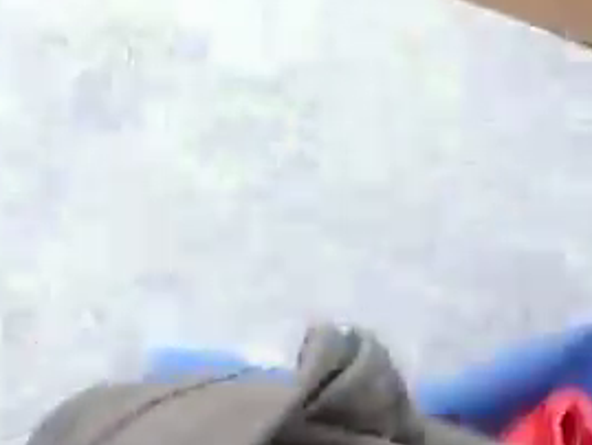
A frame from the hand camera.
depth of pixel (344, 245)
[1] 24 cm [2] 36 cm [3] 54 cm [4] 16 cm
2
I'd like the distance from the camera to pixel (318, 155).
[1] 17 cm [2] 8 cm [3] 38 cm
3
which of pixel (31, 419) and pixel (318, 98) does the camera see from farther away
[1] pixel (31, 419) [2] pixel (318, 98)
2
